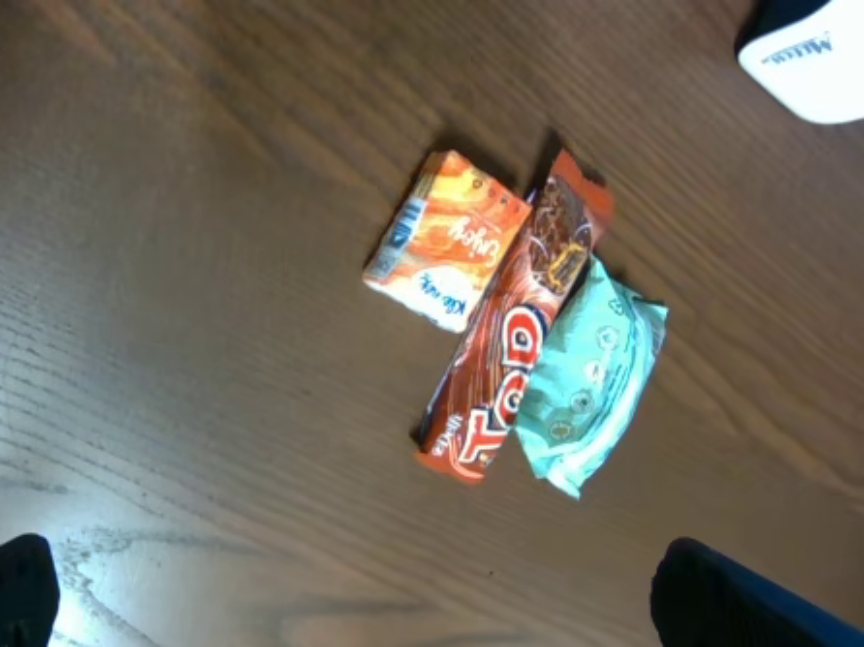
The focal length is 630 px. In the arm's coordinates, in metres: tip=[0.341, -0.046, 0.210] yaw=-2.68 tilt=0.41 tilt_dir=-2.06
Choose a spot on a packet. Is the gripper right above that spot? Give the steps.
Packet: at (473, 407)
Going straight down, the gripper lands at: (191, 323)
Error right in the picture ≈ 0.141 m
Error up in the picture ≈ -0.048 m
Picture right, in the arm's axes = (cos(yaw), sin(yaw)) = (cos(-2.68), sin(-2.68)) = (-0.895, -0.445)
Picture up, in the arm's axes = (-sin(yaw), cos(yaw)) = (0.445, -0.895)
Move = error right × picture right + error up × picture up = 0.141 × (-0.895, -0.445) + (-0.048) × (0.445, -0.895) = (-0.148, -0.020) m
Goal = tip + move = (0.341, -0.046) + (-0.148, -0.020) = (0.193, -0.066) m
Length of the move = √((-0.148)² + (-0.020)²) = 0.149 m
Lined up (within 0.02 m)? 0.149 ≥ 0.02, so no
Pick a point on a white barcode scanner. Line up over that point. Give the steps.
White barcode scanner: at (847, 57)
Going straight down, the gripper lands at: (191, 323)
Error right in the picture ≈ 0.319 m
Error up in the picture ≈ 0.132 m
Picture right, in the arm's axes = (cos(yaw), sin(yaw)) = (cos(-2.68), sin(-2.68)) = (-0.895, -0.445)
Picture up, in the arm's axes = (-sin(yaw), cos(yaw)) = (0.445, -0.895)
Move = error right × picture right + error up × picture up = 0.319 × (-0.895, -0.445) + 0.132 × (0.445, -0.895) = (-0.227, -0.260) m
Goal = tip + move = (0.341, -0.046) + (-0.227, -0.260) = (0.114, -0.306) m
Length of the move = √((-0.227)² + (-0.260)²) = 0.345 m
Lined up to begin with (within 0.02 m)? 0.345 ≥ 0.02, so no
